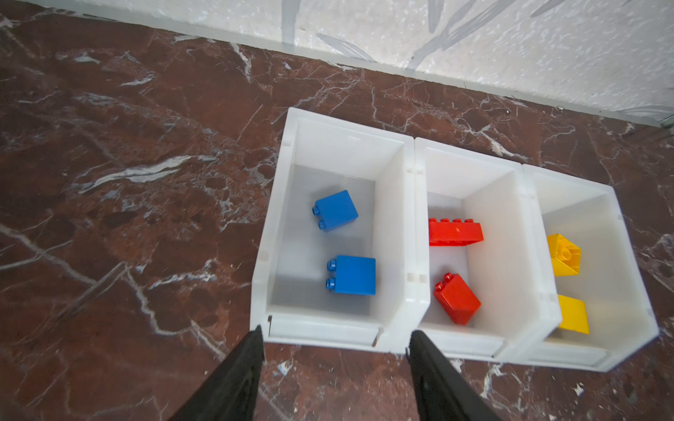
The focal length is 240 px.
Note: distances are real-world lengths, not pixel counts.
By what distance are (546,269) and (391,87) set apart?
0.922 ft

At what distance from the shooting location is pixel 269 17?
1.086 feet

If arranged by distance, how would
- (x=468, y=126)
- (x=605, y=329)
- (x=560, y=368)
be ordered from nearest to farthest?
1. (x=605, y=329)
2. (x=560, y=368)
3. (x=468, y=126)

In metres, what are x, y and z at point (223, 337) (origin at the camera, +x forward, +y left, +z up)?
(0.213, 0.101, -0.108)

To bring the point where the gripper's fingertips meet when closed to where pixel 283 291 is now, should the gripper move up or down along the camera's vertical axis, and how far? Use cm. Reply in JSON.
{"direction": "down", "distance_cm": 2.5}

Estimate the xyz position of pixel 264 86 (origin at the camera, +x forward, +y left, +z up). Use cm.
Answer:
(30.7, 9.2, 14.8)

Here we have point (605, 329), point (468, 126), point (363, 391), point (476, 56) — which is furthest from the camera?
point (476, 56)

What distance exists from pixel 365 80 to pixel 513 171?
22.3cm

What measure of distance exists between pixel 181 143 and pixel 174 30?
16.0 cm

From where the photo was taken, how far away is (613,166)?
40.4cm

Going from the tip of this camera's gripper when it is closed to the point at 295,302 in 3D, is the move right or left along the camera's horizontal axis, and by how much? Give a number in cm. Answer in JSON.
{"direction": "left", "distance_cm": 3.9}

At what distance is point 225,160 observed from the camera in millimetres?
265

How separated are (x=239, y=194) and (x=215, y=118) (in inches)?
3.80

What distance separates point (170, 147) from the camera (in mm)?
258

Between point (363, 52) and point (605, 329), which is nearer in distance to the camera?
point (605, 329)

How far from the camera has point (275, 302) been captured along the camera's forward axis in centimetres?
22.8

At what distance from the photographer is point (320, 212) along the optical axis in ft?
0.820

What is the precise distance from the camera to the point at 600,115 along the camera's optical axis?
44.2 centimetres

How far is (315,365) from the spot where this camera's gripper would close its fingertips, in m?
0.155

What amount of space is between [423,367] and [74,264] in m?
0.289

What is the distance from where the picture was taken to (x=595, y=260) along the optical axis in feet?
0.862

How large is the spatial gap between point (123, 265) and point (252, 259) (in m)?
0.112

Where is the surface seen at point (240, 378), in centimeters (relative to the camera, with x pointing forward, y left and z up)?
(7.4, 3.0, -5.0)

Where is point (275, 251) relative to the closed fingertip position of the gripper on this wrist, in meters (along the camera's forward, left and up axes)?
(0.092, 0.046, 0.020)

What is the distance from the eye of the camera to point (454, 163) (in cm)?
24.3

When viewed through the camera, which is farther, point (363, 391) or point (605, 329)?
point (605, 329)
